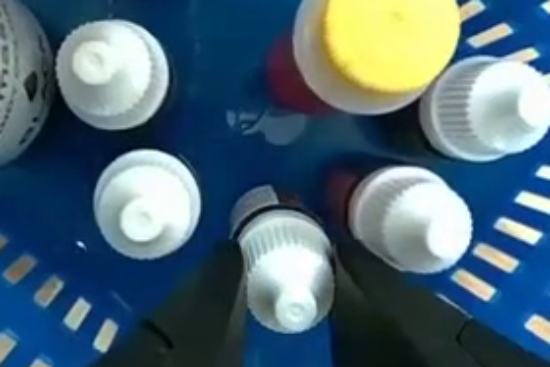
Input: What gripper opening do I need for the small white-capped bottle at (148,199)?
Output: About 1.6 centimeters across.
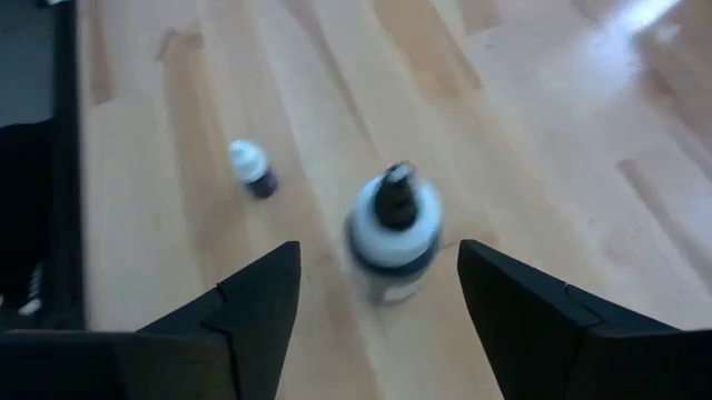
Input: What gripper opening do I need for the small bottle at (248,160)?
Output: About 1.7 centimeters across.
